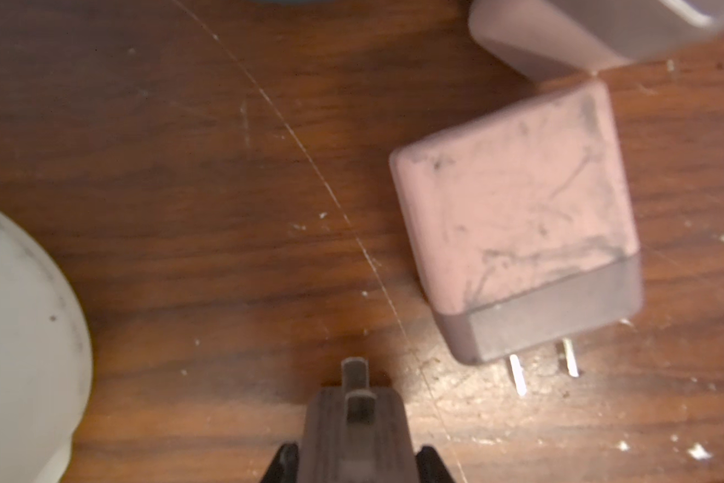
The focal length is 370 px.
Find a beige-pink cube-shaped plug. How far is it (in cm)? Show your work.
Pixel: (510, 186)
Opposite edges: (492, 113), (559, 337)
Apparent size = √((559 - 492)² + (337 - 113)²) = 234 px
Actual size ≈ 4.4 cm
Depth = focal length × actual size / apparent size = 370 × 4.4 / 234 = 7.0 cm
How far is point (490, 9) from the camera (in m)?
0.070
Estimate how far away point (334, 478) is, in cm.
7.3
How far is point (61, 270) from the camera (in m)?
0.094
